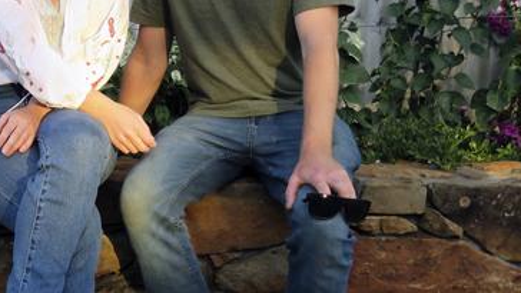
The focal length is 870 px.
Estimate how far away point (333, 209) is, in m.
2.146
